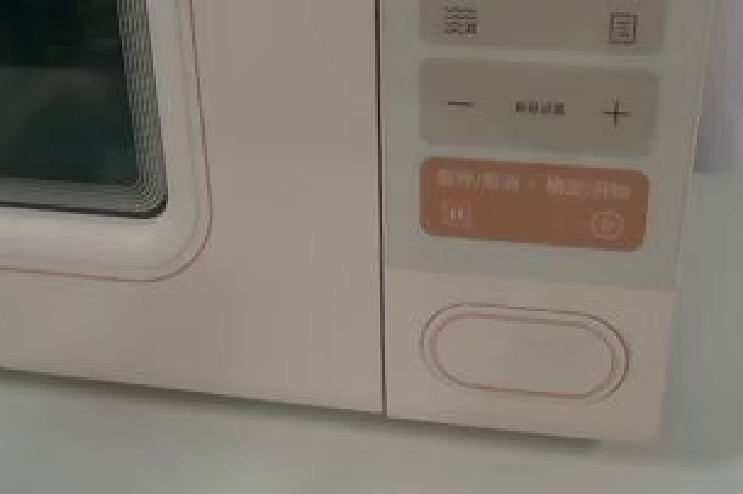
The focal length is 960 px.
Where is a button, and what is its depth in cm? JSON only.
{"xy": [481, 346], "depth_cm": 27.0}
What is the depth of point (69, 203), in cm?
28.2
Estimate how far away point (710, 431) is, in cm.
30.4
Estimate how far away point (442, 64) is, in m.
0.237
